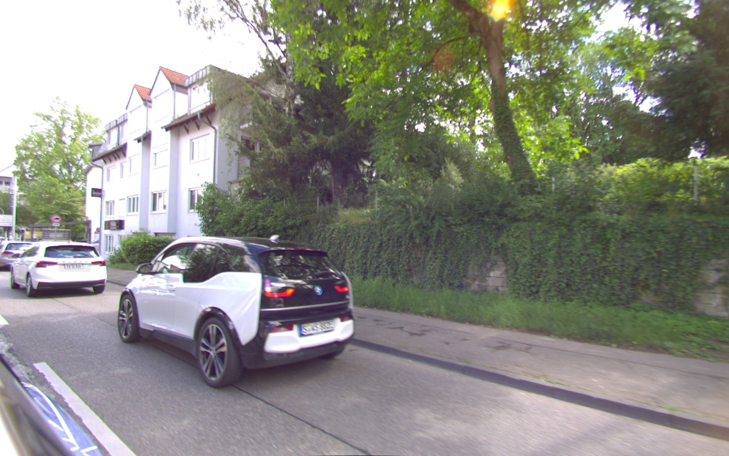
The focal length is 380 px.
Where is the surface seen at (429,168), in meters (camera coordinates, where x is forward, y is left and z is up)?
(11.53, -2.14, 1.73)

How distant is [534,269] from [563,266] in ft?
1.84

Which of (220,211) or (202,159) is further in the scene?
(202,159)

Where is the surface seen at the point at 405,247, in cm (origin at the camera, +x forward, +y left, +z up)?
(1019, -126, -53)

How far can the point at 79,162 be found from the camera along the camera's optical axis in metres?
54.8

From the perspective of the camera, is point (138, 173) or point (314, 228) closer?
point (314, 228)

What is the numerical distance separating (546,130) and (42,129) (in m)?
62.7

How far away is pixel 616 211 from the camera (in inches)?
289

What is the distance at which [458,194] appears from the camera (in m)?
9.43

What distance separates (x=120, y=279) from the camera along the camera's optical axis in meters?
13.3

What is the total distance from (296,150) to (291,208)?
2.26 m

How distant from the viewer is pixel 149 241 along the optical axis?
17615 millimetres

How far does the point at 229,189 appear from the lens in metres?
16.3

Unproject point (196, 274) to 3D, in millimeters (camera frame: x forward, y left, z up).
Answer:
(13467, 5780, -1648)

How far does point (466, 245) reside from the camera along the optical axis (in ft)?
30.1

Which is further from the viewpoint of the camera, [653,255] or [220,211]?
[220,211]

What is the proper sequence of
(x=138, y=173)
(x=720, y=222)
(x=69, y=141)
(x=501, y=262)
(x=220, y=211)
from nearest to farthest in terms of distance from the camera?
(x=720, y=222) < (x=501, y=262) < (x=220, y=211) < (x=138, y=173) < (x=69, y=141)

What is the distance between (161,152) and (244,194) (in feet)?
37.6

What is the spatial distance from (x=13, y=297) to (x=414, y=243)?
997 cm

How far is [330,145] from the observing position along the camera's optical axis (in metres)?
11.3

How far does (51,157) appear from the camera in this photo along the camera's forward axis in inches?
1964

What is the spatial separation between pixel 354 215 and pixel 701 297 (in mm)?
8105

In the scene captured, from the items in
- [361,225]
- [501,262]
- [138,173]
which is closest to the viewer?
[501,262]
